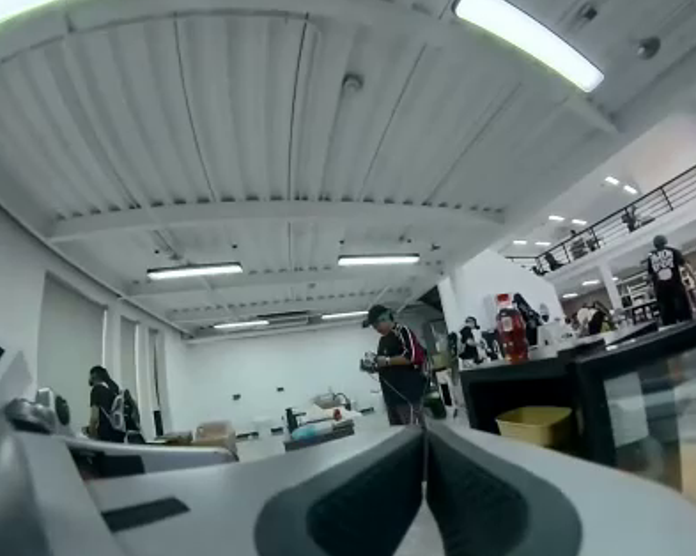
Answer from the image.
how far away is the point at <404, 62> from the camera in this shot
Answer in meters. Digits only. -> 1.46
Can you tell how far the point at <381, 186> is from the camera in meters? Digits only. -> 2.69
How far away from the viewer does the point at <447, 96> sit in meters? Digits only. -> 1.69
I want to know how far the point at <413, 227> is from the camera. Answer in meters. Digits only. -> 3.54
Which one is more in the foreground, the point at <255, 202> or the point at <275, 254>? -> point at <255, 202>
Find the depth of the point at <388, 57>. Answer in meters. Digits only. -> 1.43
